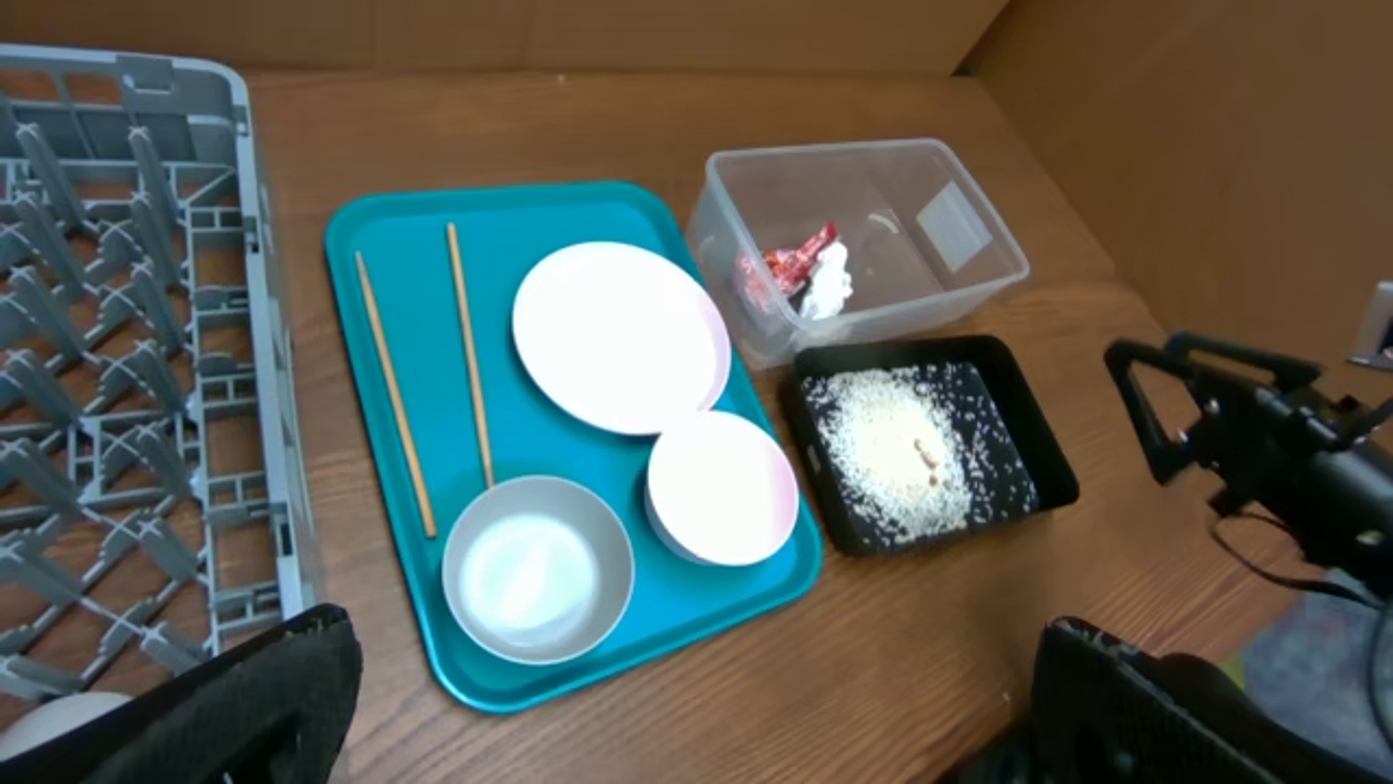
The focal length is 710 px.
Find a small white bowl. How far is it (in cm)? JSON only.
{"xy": [723, 486], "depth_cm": 55.1}
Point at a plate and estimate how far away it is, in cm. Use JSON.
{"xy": [621, 338], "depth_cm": 59.8}
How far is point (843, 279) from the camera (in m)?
0.699
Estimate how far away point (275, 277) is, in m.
0.464
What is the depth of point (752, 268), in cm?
57.8
